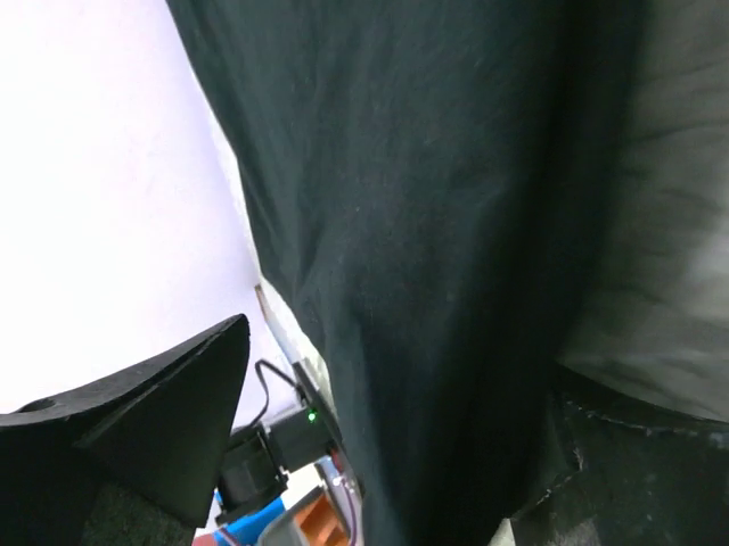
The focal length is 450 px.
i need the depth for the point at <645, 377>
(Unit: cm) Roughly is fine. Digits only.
9
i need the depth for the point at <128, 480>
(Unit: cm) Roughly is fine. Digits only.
8
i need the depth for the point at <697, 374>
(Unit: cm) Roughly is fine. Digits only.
8
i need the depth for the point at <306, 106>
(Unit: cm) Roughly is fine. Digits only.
16
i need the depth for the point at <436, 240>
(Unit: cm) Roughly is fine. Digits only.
10
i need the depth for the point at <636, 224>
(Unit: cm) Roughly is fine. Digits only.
8
